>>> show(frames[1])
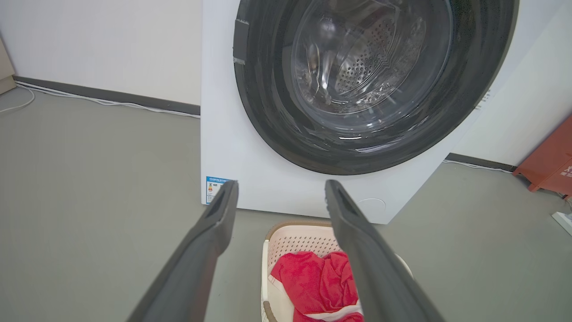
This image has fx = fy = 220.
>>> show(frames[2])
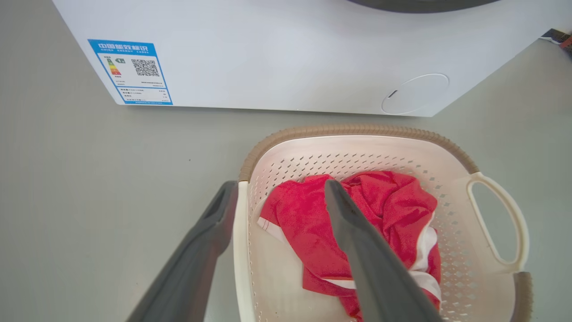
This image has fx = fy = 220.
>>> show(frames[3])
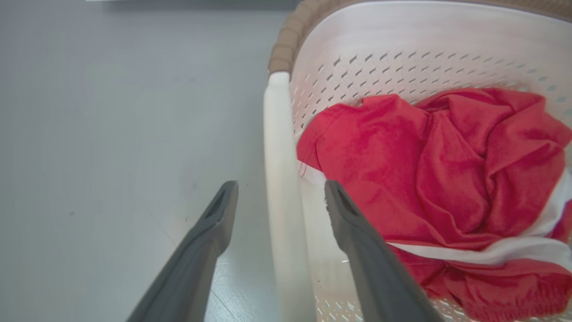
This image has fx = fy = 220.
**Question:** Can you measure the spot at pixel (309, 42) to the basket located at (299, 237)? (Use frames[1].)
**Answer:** roughly 427 millimeters

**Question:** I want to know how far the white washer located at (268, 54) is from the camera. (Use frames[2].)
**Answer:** roughly 240 millimeters

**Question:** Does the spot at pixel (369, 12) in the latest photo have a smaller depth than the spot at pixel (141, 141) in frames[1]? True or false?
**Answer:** true

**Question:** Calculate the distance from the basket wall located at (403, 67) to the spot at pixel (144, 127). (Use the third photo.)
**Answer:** roughly 268 millimeters

